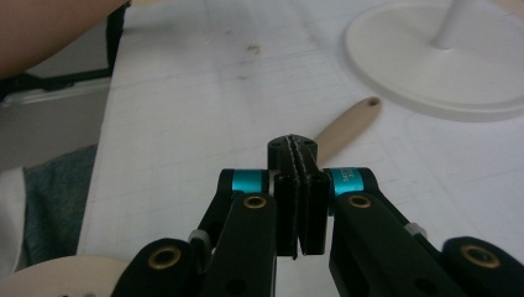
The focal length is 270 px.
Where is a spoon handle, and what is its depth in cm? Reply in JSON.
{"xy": [349, 124], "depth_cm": 22.5}
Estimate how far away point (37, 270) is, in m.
0.17
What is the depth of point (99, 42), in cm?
155.4
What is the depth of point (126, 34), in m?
0.37
